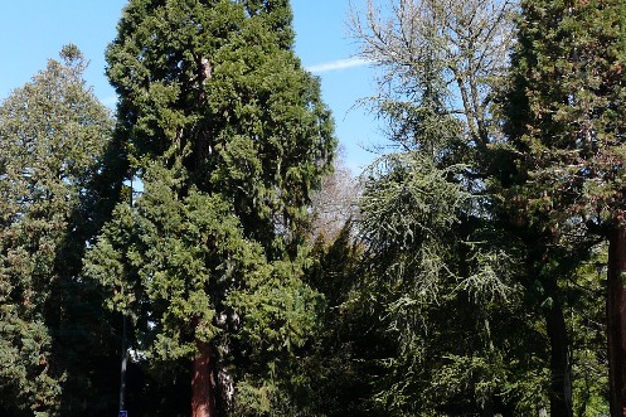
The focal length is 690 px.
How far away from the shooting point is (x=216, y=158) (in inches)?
953

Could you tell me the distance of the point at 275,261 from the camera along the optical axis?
2384cm

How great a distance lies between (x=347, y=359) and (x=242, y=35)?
12.4m

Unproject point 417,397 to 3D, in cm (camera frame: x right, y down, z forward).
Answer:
(332, 600, 2267)

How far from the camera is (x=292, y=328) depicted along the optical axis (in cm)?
2280

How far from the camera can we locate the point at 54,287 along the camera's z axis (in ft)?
103

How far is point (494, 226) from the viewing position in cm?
2261

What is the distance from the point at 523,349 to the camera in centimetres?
2240

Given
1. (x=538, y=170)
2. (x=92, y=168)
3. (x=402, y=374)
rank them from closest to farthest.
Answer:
(x=538, y=170) < (x=402, y=374) < (x=92, y=168)

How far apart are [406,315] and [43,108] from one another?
22.0m

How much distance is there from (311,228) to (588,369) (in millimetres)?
11376

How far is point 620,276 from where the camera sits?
20.2m

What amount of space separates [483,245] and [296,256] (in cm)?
664

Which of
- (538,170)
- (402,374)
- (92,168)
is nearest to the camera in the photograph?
(538,170)

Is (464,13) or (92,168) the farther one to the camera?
(92,168)

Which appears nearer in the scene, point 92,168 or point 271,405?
point 271,405

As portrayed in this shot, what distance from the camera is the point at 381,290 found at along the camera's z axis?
23.5m

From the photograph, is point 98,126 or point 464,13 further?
point 98,126

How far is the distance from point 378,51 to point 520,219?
30.4ft

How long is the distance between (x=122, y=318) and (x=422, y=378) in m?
13.9

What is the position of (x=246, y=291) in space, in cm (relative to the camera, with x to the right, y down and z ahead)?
(-217, 268, 2261)

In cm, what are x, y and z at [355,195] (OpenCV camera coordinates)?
(183, -56, 2994)

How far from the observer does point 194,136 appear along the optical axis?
24758 mm
